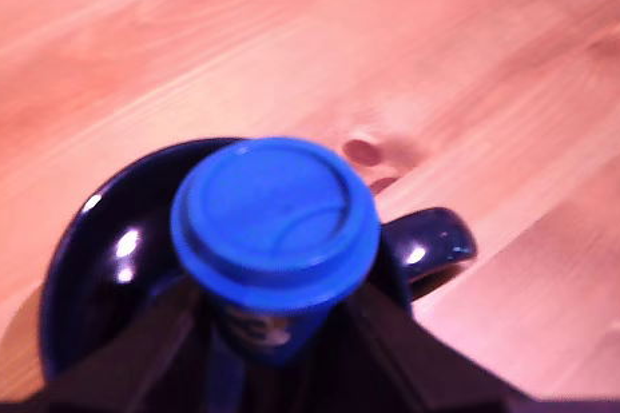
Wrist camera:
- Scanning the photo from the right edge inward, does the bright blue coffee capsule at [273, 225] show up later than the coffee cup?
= no
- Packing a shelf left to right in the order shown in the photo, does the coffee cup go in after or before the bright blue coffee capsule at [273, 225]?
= before
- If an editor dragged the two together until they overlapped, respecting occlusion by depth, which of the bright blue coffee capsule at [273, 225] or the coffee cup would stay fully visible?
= the bright blue coffee capsule
